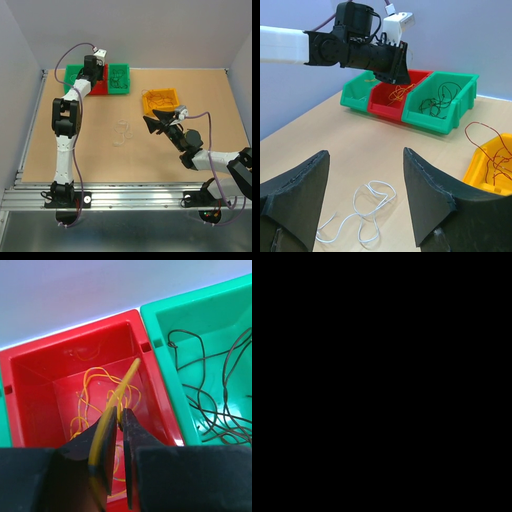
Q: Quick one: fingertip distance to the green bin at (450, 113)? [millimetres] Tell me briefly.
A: About 334 millimeters straight-line.
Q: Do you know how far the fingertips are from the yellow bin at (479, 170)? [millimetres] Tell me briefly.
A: approx 255 millimeters
